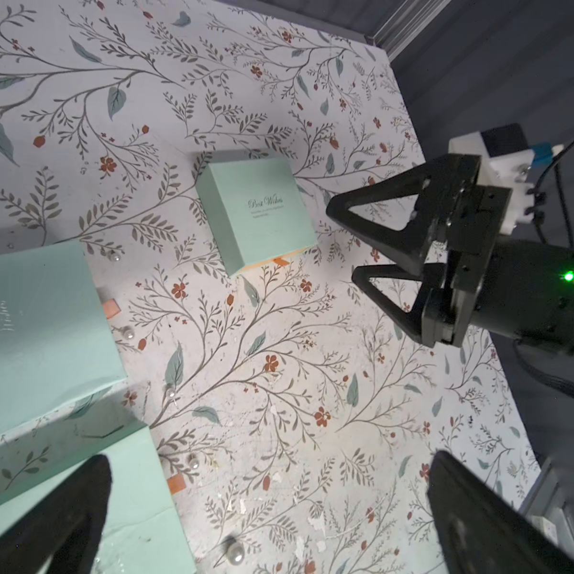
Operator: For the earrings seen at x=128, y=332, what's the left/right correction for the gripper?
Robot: left: 10.5 centimetres
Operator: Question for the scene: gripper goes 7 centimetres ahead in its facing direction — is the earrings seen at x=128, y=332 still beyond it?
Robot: yes
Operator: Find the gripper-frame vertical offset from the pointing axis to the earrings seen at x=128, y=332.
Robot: down: 5.1 centimetres
